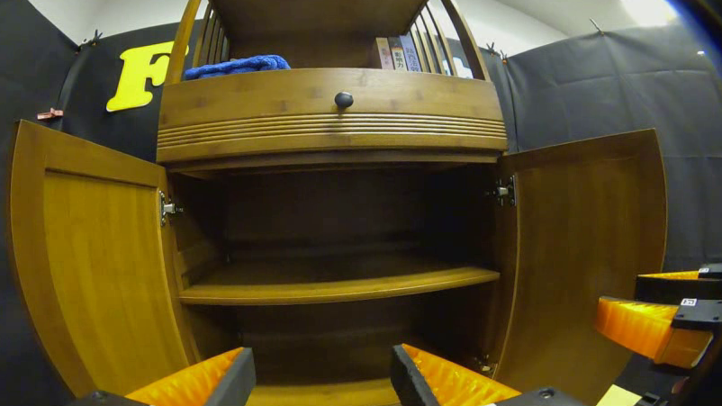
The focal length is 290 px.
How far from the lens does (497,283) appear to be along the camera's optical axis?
0.448 meters

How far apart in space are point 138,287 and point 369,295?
31.5cm

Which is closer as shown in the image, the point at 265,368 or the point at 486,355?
the point at 486,355

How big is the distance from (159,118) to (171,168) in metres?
0.096

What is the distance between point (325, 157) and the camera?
39.6 centimetres

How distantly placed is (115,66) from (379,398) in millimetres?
1361

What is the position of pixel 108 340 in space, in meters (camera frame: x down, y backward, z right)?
(0.144, -0.157, -0.228)

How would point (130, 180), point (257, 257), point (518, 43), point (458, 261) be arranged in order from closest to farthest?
point (130, 180), point (458, 261), point (257, 257), point (518, 43)

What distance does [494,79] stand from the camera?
1143mm

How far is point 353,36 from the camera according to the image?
78.2 centimetres

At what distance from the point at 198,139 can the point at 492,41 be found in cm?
152.5

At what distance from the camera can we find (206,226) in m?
0.528

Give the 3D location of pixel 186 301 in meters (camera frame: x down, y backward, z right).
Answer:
(0.168, -0.352, -0.259)

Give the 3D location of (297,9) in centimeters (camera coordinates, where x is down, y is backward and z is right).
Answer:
(-61.5, -61.5, -14.9)

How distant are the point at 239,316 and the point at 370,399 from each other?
17.11 inches

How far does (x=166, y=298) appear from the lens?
12.15 inches

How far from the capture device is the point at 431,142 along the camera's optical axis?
410mm

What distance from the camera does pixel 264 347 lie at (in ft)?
2.188

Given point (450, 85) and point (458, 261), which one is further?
point (458, 261)

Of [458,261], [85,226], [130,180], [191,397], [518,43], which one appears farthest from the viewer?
[518,43]

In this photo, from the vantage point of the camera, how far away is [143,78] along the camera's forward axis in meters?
0.662

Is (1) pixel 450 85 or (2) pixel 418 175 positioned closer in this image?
(1) pixel 450 85

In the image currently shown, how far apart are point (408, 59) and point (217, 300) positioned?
0.727 metres
